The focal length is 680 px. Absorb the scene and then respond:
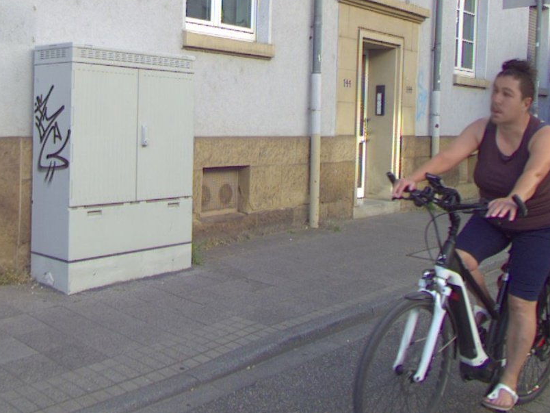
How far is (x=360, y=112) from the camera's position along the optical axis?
9518 millimetres

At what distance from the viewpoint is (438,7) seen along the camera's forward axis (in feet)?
37.2

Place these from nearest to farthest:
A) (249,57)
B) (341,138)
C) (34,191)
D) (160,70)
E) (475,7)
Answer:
(34,191), (160,70), (249,57), (341,138), (475,7)

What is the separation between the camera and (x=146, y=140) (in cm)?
549

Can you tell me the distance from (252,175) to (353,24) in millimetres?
2816

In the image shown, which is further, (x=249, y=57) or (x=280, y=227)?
(x=280, y=227)

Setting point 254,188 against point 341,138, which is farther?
point 341,138

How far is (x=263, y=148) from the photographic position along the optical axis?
7757mm

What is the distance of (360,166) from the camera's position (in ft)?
31.8

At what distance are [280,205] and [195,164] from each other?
5.26 ft

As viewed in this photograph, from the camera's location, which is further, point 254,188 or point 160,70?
point 254,188

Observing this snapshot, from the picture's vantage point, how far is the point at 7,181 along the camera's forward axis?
5.05m

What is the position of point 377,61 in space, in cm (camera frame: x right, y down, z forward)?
(152, -211, 1063)

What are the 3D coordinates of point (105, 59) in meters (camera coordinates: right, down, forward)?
(-1.29, -1.08, 5.05)

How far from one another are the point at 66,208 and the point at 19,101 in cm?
94

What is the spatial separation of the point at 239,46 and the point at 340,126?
2.38m

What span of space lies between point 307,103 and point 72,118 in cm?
412

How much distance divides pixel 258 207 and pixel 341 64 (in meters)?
2.39

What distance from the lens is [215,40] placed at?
6860 mm

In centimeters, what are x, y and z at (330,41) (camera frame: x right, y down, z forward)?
(70, -201, 880)

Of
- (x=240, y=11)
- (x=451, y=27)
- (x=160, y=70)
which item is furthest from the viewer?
(x=451, y=27)

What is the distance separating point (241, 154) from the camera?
294 inches

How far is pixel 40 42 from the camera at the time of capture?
200 inches
